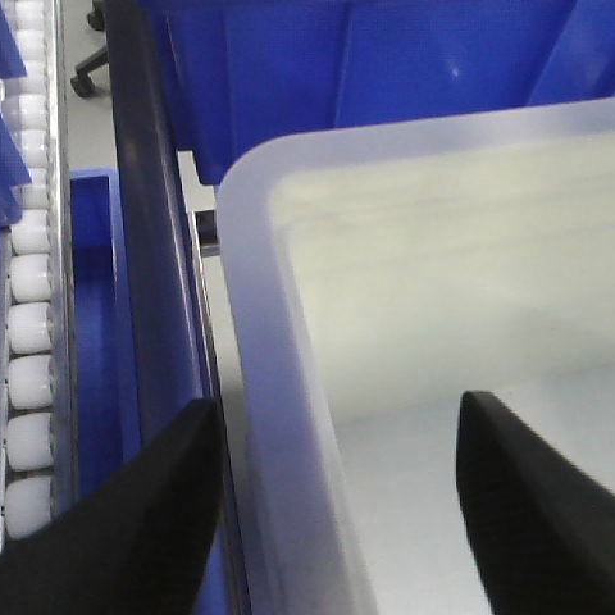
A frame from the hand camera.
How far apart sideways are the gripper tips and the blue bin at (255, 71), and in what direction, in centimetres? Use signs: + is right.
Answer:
-4.4
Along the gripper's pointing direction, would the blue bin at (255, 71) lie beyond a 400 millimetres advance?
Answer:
No
